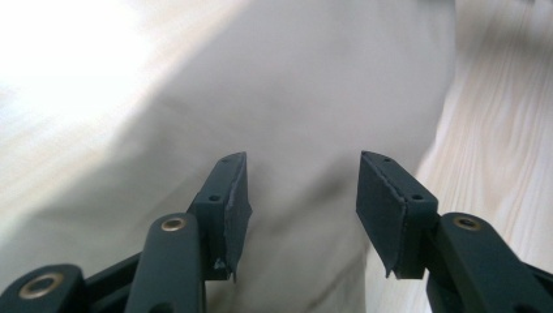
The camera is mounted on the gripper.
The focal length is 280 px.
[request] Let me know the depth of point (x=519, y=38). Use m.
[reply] 0.281 m
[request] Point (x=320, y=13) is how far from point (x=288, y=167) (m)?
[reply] 0.157 m
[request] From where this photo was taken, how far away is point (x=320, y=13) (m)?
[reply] 0.243 m
